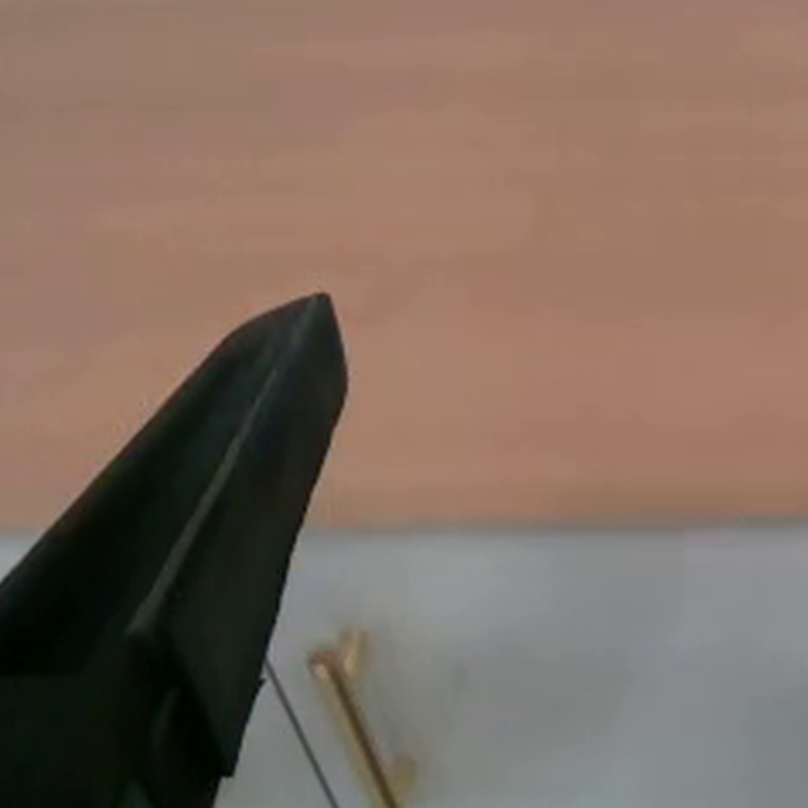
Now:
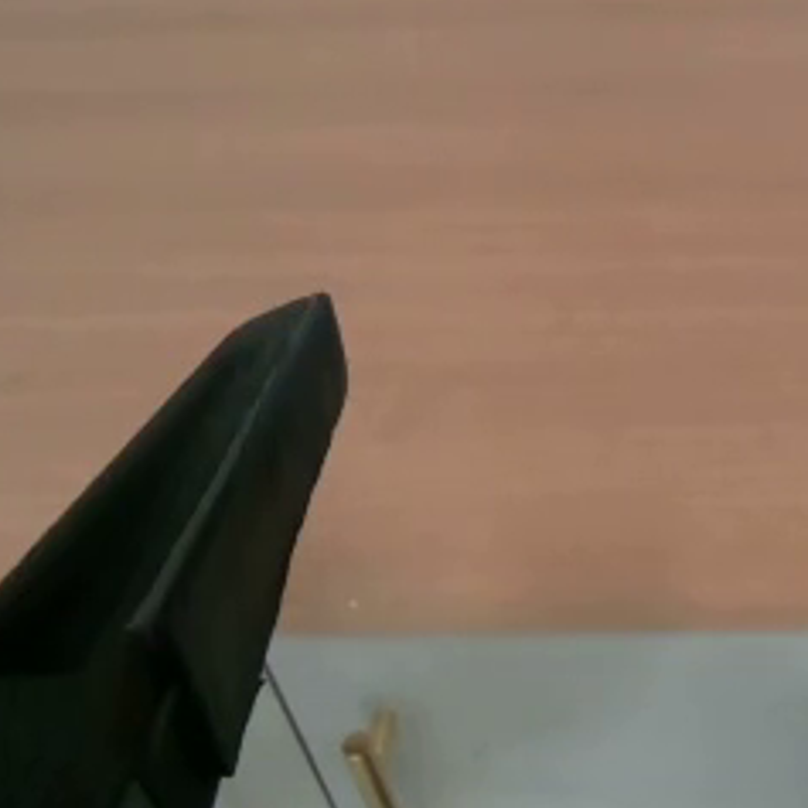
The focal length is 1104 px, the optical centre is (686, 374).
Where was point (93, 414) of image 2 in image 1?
[45, 309]
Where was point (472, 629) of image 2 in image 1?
[444, 516]
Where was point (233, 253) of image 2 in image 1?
[200, 156]
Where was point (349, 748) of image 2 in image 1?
[314, 660]
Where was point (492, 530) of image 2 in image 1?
[469, 418]
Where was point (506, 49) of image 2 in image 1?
out of view
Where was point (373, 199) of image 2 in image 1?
[349, 104]
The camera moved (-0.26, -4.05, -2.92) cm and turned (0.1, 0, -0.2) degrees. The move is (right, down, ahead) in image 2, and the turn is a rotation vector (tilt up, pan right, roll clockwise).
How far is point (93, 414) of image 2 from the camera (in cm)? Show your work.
Same point in image 1: (45, 309)
Lens distortion: too large to triangulate
Estimated depth ~ 43.7 cm
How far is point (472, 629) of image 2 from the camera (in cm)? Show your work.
Same point in image 1: (444, 516)
Lens distortion: small
With the camera's turn undone = (444, 516) rotated by (-0.1, 0, 0.2) degrees = (443, 517)
Disparity in y = 517 - 629 = -112 px
Pixels from centre = 517 - 374 = 143 px
Depth = (focal length * move down - pixels from centre * move ahead) / disparity = (1104 * (-4.05) - 143 * (-2.92)) / (-112) = (-4471.2 - (-417.56)) / (-112) = -4053.64 / (-112) = 36.2 cm
